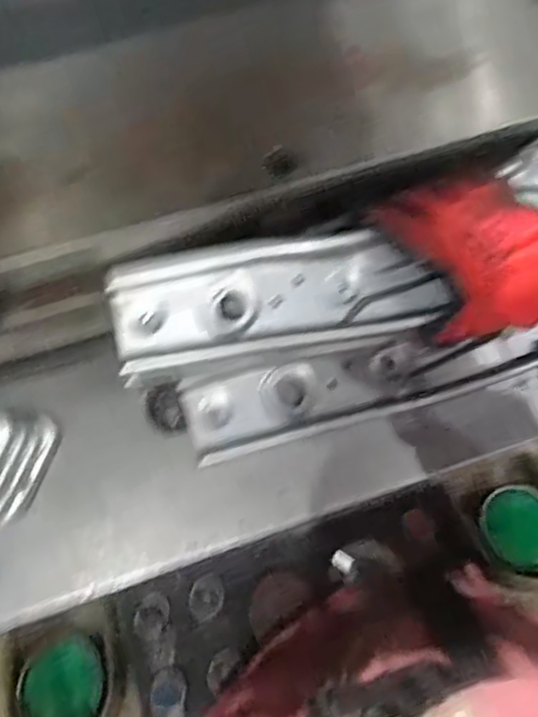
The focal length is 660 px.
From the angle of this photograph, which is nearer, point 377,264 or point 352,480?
point 377,264

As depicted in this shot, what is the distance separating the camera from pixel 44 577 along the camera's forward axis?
498mm

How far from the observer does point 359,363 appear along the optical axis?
1.734 feet

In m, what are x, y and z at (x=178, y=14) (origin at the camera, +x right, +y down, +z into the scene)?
(-0.065, -0.247, 0.438)

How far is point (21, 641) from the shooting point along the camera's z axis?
581 mm

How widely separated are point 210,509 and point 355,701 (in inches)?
6.72

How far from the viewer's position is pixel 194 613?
60.6cm

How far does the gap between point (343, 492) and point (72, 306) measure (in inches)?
10.00

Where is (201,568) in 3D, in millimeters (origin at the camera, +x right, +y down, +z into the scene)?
(-63, 183, 617)

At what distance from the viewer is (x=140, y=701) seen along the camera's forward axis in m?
0.586

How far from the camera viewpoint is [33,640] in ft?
1.908

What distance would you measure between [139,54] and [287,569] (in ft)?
1.471

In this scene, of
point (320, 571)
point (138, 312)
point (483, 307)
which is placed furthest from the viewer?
point (320, 571)

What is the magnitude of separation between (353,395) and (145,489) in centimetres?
17.7

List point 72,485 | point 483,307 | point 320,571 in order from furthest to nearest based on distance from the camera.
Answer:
point 320,571 > point 72,485 > point 483,307

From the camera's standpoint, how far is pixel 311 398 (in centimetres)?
52.8

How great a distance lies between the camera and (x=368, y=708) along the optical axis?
1.268 feet

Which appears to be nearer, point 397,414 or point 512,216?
point 512,216

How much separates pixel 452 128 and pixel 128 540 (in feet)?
1.398

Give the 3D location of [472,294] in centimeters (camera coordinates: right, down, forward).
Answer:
(12.7, -4.3, 42.1)

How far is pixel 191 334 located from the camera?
0.471 m

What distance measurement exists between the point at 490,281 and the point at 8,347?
1.194 ft

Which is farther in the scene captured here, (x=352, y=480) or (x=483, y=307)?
(x=352, y=480)
